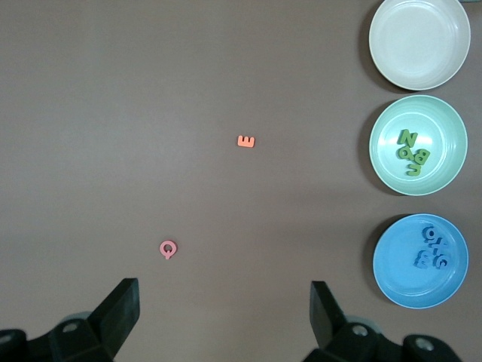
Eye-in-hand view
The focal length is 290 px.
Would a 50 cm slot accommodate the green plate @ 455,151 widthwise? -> Yes
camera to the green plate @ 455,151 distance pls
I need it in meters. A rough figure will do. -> 0.58 m or so.
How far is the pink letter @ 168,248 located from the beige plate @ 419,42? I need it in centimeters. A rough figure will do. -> My estimate is 66 cm.
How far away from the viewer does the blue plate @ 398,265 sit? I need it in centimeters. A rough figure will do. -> Estimated at 61 cm.
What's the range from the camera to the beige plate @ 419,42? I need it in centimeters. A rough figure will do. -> That's 58 cm.
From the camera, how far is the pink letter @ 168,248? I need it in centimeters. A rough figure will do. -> The camera is 60 cm from the pink letter @ 168,248.
